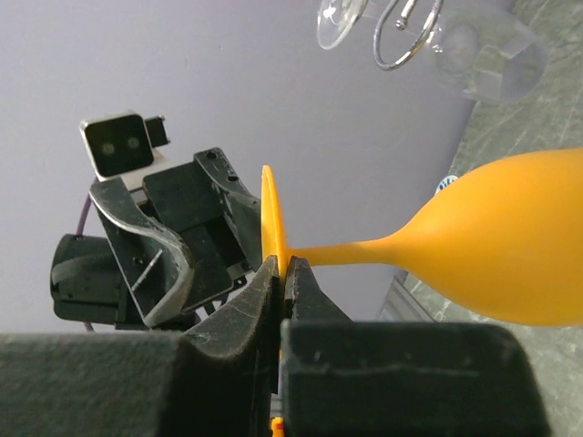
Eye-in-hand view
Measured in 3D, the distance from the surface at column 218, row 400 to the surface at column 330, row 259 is 113 mm.
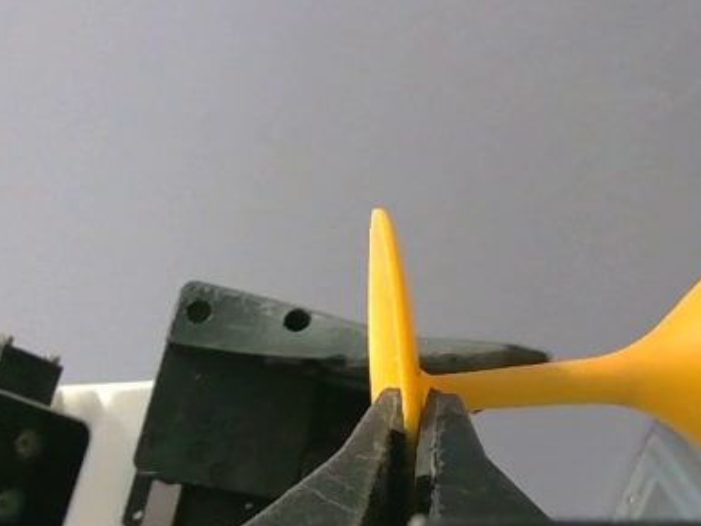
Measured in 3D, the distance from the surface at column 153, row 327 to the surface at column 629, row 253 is 386 mm.
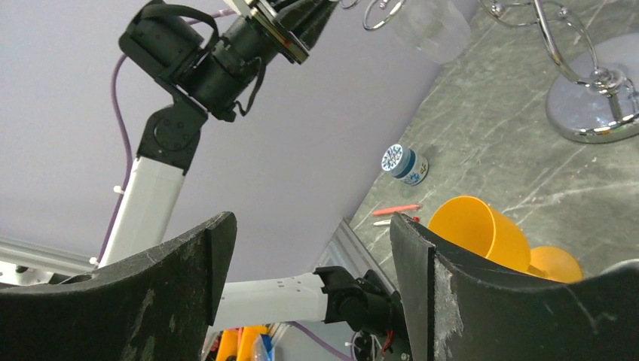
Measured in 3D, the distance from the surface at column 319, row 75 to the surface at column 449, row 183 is 344 mm.
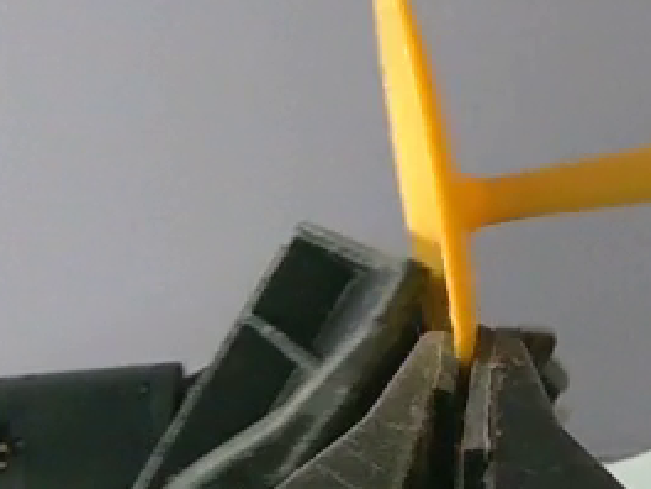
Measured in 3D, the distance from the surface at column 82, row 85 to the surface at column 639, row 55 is 334 mm.
